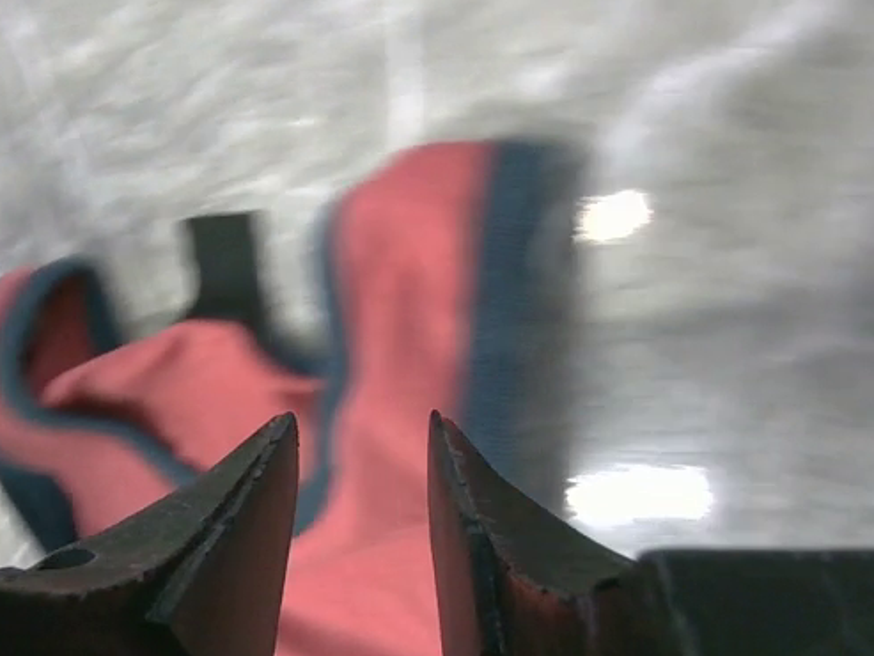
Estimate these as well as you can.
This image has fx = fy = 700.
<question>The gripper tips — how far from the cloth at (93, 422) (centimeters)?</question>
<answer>About 18.2 cm.</answer>
